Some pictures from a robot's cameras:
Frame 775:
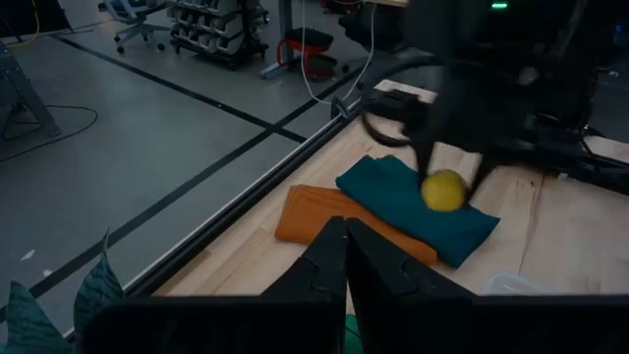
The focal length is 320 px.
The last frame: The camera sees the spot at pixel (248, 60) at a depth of 3.3 metres.
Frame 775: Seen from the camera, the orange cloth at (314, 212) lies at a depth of 0.5 metres.
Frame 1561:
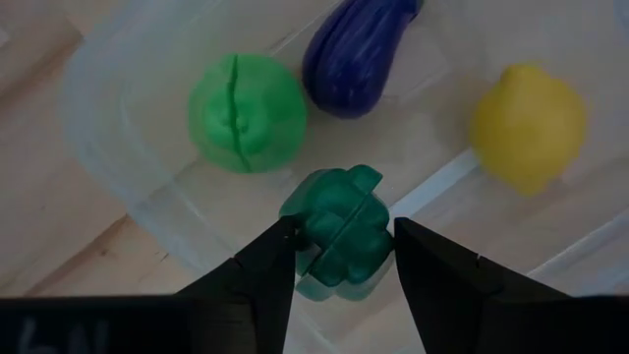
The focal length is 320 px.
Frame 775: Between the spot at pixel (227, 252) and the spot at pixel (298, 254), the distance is 0.1 metres.
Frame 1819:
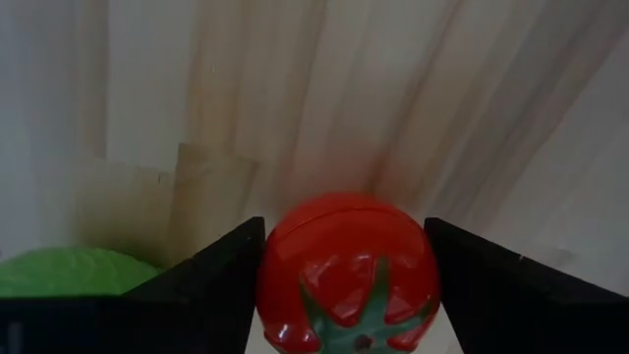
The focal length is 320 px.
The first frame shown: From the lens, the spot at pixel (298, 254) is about 0.5 metres away.
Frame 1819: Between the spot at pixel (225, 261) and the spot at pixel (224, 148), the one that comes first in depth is the spot at pixel (225, 261).
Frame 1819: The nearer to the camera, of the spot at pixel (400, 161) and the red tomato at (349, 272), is the red tomato at (349, 272).
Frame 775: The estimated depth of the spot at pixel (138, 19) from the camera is 3.3 metres.
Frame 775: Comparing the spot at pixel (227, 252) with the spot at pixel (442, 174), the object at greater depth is the spot at pixel (227, 252).
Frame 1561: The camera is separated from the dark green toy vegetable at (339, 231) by 0.1 metres.
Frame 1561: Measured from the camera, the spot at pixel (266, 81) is 0.1 metres away.
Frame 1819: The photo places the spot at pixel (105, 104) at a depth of 0.1 metres.
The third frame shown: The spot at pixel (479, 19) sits 0.1 metres from the camera.
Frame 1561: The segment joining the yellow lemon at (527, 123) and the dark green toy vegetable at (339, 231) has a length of 0.1 metres.
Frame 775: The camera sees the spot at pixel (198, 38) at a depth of 3.1 metres.
